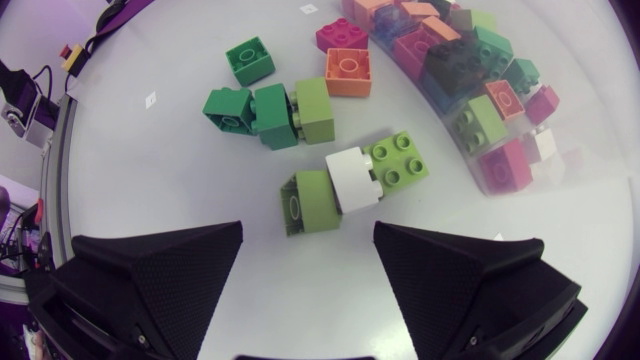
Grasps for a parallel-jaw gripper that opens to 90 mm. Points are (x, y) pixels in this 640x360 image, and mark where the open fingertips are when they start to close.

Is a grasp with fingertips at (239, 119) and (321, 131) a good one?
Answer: No

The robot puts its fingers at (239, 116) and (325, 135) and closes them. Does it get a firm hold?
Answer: No

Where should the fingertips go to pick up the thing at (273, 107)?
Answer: [[263, 166], [290, 88]]

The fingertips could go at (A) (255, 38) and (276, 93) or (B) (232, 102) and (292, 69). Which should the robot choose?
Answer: A

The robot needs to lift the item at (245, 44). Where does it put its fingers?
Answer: [[225, 82], [281, 53]]

